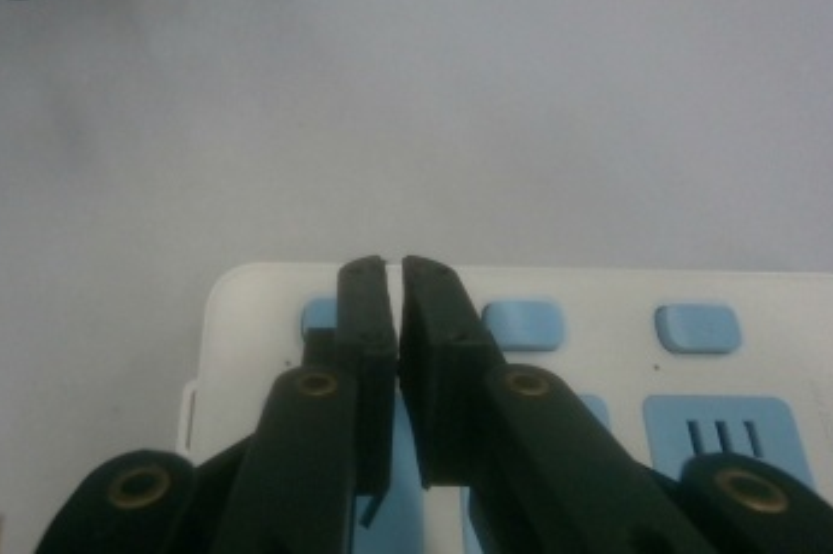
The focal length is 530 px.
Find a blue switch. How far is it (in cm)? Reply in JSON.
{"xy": [526, 323], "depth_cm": 12.0}
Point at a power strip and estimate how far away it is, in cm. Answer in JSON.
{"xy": [607, 362], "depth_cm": 12.0}
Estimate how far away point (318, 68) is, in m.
0.185
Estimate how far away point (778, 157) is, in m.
0.178
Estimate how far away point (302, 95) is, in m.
0.181
